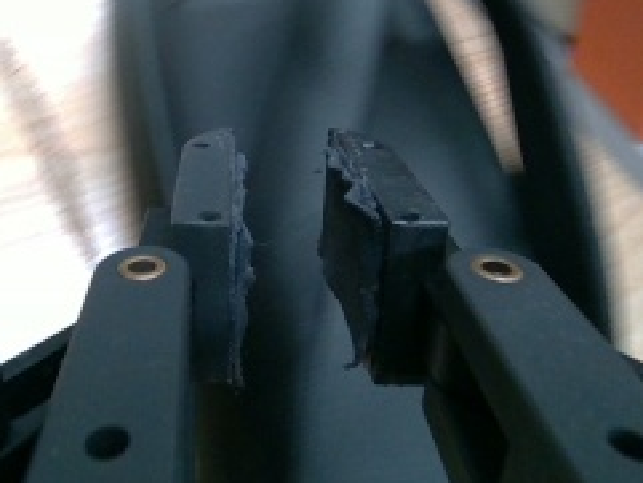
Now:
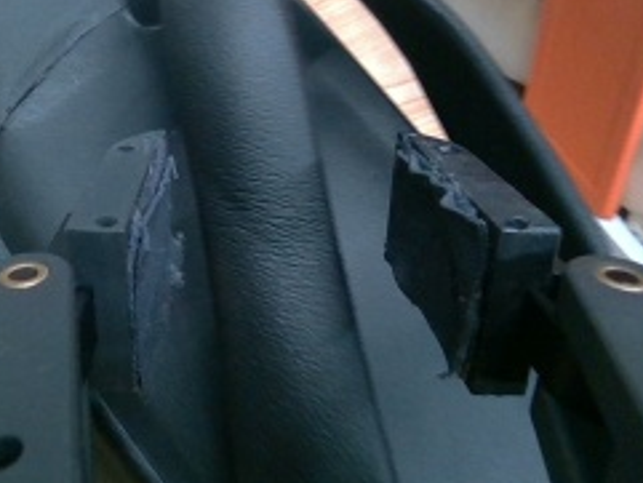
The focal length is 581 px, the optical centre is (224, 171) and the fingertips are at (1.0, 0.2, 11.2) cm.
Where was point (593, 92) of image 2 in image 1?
[632, 33]
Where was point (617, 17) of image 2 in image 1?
out of view
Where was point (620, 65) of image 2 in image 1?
out of view
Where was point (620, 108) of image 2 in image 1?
out of view
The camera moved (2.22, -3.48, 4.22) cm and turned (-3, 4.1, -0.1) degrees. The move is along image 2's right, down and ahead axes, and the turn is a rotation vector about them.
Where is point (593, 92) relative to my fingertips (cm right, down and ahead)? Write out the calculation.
Same point in image 1: (632, 33)
Lens distortion: small
With the camera's turn undone = (632, 33) rotated by (3, -4.1, 0.1) degrees = (578, 8)
Shift in y = 8 - 92 = -84 px
Pixels from centre = 8 - 171 = -163 px
Depth = (focal length * move down - pixels from centre * move ahead) / shift = (581 * (-3.48) - (-163) * 4.22) / (-84) = (-2021.88 - (-687.86)) / (-84) = -1334.02 / (-84) = 15.9 cm
Right of the camera = (x - centre x) * depth / focal length = (593 - 224) * 15.9 / 581 = 10.1 cm
Down from the camera = (y - centre y) * depth / focal length = (92 - 171) * 15.9 / 581 = -2.2 cm
From the fingertips = (right, down, depth) - fingertips = (10.1, -2.2, 15.9) - (1.0, 0.2, 11.2) = (9.1, -2.4, 4.7) cm
Between the fingers? no
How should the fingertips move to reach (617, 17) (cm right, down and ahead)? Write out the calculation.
Same point in image 1: out of view, so can't triangulate
Depth by eye ~ 14.7 cm
Right of the camera ~ 10.1 cm
Down from the camera ~ -3.9 cm
From the fingertips = (right, down, depth) - fingertips = (10.1, -3.9, 14.7) - (1.0, 0.2, 11.2) = (9.1, -4.1, 3.5) cm
Between the fingers? no
